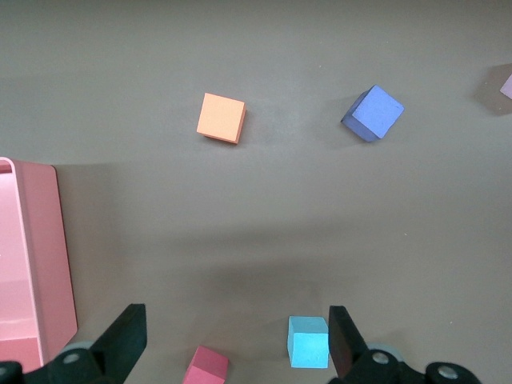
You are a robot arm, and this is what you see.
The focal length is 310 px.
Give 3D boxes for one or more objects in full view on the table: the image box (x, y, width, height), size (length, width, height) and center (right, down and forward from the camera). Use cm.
1. blue cube: [342, 85, 62, 57], [6.7, 6.4, 6.4], [17.6, -12.0, 48.7] cm

